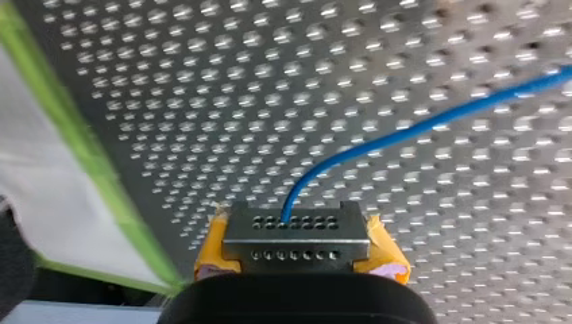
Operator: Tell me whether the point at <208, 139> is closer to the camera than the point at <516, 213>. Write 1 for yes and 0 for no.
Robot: 0
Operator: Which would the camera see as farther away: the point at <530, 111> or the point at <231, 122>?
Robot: point at <231, 122>
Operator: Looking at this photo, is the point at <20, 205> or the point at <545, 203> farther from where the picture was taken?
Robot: point at <20, 205>
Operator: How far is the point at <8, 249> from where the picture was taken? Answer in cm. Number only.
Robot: 59.0
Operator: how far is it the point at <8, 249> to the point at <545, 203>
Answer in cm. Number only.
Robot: 66.3
